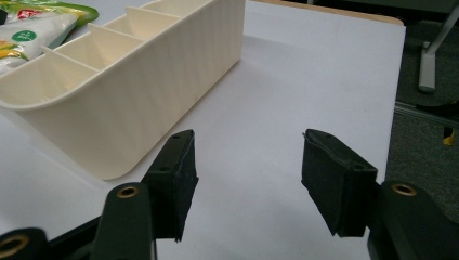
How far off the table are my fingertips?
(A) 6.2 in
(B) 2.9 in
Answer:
B
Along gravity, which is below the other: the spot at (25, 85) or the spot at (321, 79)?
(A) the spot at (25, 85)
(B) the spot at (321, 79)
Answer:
B
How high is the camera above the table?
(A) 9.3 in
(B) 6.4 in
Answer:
B
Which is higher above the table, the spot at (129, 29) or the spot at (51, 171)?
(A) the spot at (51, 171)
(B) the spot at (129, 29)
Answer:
B
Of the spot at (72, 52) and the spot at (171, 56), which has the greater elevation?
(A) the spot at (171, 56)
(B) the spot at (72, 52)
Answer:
A
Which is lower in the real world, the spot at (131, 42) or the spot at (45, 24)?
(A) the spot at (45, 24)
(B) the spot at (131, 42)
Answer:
A
